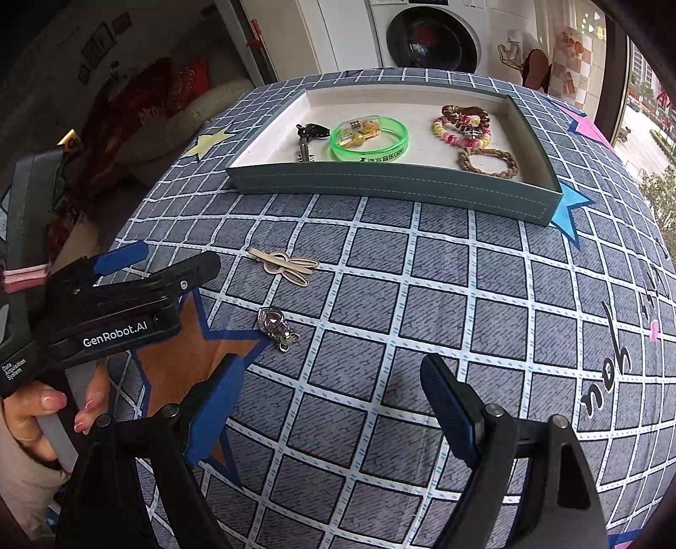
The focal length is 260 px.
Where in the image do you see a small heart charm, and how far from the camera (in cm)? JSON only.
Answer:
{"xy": [277, 326], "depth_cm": 15.6}

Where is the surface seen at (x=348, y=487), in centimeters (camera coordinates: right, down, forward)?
(0.9, 10.5, 10.7)

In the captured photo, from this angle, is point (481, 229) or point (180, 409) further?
point (481, 229)

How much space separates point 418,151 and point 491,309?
161mm

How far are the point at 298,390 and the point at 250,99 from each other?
0.58 metres

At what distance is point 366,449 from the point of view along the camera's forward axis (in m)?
0.12

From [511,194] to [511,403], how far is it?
13.6cm

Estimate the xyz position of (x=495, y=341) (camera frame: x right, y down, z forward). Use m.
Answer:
(0.094, 0.031, 0.125)

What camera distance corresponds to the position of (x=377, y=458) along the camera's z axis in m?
0.11

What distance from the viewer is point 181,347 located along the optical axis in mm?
172

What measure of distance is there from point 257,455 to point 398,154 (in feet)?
0.84

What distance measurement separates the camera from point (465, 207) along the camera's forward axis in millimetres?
170

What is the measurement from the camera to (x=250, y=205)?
230 mm

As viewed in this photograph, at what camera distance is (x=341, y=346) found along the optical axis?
14.7 cm

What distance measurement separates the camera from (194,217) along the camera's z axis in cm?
24.9

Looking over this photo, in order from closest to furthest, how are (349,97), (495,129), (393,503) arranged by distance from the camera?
(393,503) → (495,129) → (349,97)

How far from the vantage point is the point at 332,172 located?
0.610 feet

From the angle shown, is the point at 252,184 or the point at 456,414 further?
the point at 252,184
